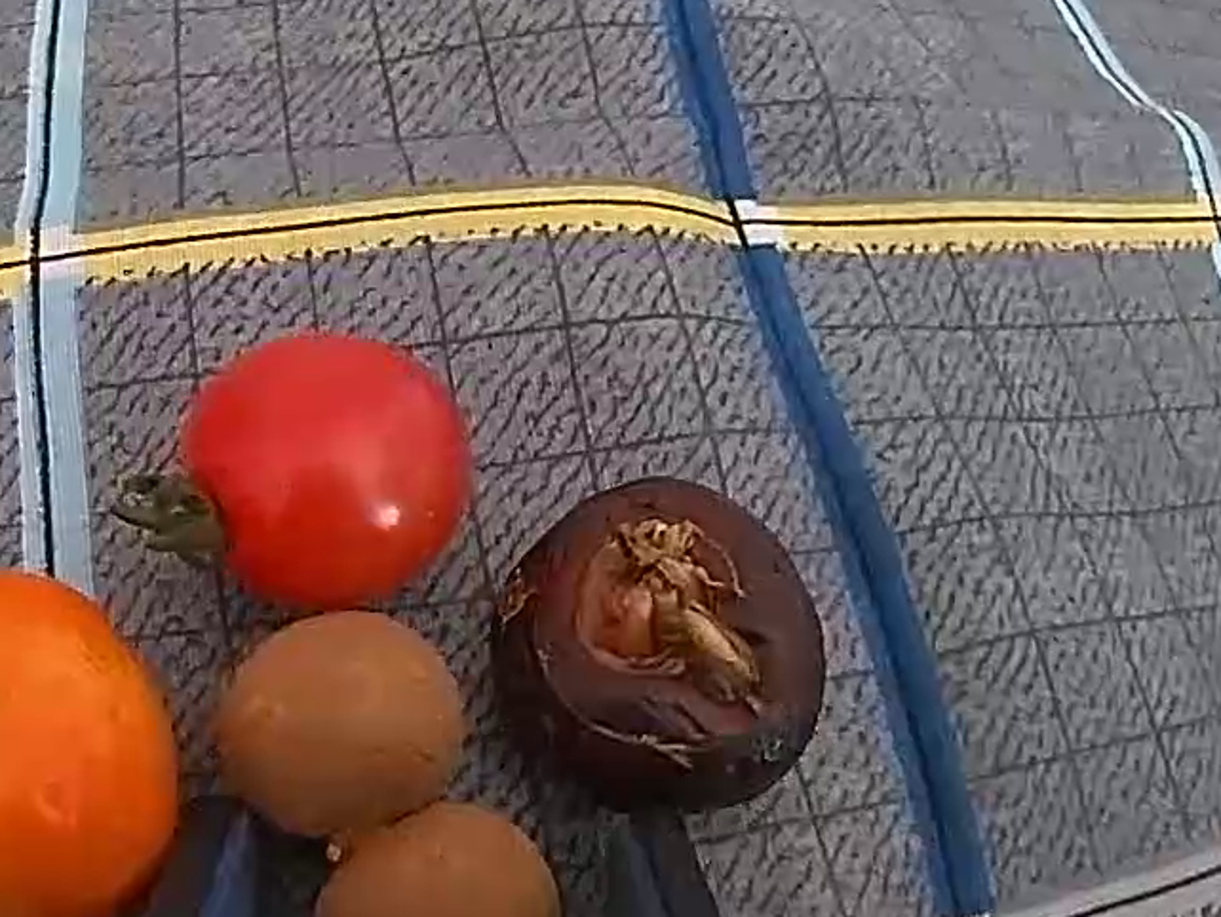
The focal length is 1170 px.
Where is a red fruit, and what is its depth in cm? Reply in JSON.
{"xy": [324, 449], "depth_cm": 12.0}
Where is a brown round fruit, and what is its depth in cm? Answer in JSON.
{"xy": [440, 912], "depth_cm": 10.9}
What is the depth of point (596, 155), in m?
0.171
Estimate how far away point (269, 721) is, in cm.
11.6
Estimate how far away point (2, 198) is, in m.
0.159
